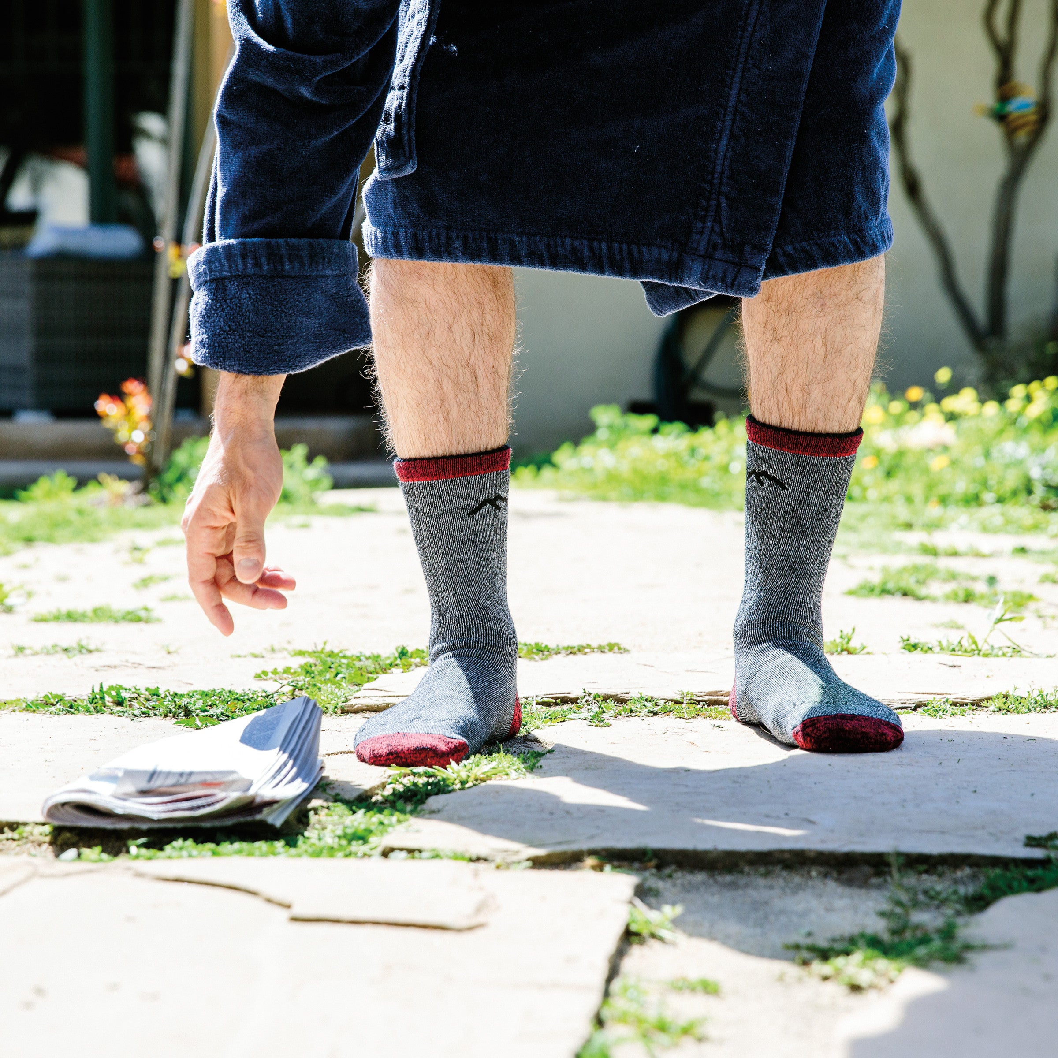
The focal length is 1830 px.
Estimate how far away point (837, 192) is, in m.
1.48
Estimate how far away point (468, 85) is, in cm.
144.5
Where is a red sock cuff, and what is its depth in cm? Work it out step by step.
Pixel: (802, 440)
Edges: (746, 433), (858, 447)
Size in the image = √((858 - 746)² + (447 - 433)²) = 113 px
True size ≈ 9.6 cm
Depth = focal length · true size / size in the image = 1830 · 9.6 / 113 = 155.5 cm
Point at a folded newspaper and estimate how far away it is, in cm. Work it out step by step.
Pixel: (203, 775)
Edges: (45, 815), (318, 747)
Size in the image = √((318 - 45)² + (815 - 747)²) = 281 px
True size ≈ 19.6 cm
Depth = focal length · true size / size in the image = 1830 · 19.6 / 281 = 127.6 cm
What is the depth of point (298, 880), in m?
1.17
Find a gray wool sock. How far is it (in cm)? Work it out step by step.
Pixel: (795, 597)
Edges: (782, 429), (810, 749)
Size in the image = √((810 - 782)² + (749 - 429)²) = 321 px
True size ≈ 27.3 cm
Depth = focal length · true size / size in the image = 1830 · 27.3 / 321 = 155.6 cm
